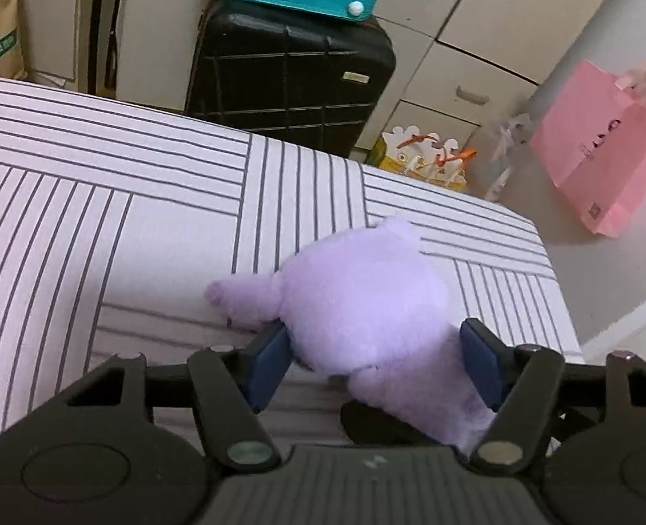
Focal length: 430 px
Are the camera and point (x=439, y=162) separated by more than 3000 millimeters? No.
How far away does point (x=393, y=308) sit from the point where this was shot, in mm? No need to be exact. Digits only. 152
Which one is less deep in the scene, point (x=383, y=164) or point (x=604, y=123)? point (x=604, y=123)
